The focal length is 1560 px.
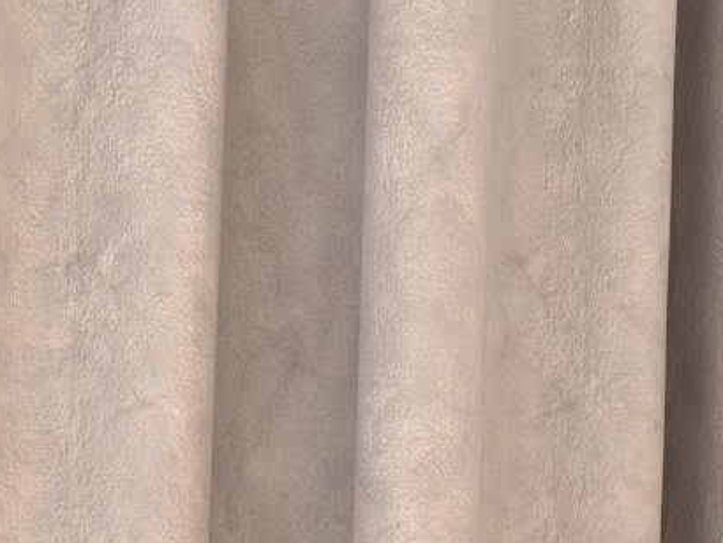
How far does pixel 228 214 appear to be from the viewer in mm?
680

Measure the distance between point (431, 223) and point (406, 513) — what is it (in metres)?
0.11

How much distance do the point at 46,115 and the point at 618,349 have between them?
254 mm

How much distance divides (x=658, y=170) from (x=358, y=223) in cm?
13

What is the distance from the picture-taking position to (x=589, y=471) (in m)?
0.66

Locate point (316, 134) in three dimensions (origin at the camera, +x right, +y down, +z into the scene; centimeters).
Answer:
(-2, -6, 70)

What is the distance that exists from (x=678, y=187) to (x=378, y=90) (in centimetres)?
19

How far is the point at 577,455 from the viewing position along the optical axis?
0.67m

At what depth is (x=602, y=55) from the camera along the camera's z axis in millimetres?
688

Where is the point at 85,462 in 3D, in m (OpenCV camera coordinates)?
(-0.11, 0.07, 0.60)

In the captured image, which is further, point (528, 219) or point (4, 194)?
point (528, 219)

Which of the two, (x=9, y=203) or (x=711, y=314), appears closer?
(x=9, y=203)

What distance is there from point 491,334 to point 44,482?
0.20 metres

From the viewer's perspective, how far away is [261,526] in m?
0.68

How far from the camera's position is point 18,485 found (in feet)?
1.97

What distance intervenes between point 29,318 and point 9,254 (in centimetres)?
3

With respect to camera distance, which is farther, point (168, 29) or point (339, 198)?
point (339, 198)

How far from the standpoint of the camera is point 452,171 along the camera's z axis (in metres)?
0.61

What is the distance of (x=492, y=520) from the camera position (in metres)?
0.66

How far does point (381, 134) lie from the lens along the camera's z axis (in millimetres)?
612

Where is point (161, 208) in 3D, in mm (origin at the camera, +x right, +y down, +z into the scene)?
(-78, -24, 610)
